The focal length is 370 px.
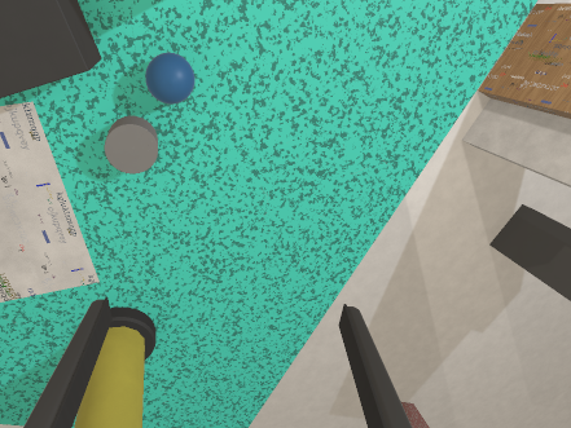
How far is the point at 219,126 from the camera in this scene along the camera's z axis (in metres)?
0.368

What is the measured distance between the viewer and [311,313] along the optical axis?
0.539 m

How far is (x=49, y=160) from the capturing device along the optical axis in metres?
0.330

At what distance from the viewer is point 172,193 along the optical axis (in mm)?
386

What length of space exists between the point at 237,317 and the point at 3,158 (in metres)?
0.333

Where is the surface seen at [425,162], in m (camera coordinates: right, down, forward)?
(0.164, -0.063, 0.471)

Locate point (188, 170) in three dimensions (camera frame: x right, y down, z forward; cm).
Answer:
(-10.4, -4.7, 38.0)

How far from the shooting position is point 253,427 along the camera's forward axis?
2.049m

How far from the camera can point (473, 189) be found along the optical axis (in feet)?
5.499

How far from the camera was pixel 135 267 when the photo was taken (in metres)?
0.415

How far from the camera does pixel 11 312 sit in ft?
1.285

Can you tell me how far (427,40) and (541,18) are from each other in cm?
122.7
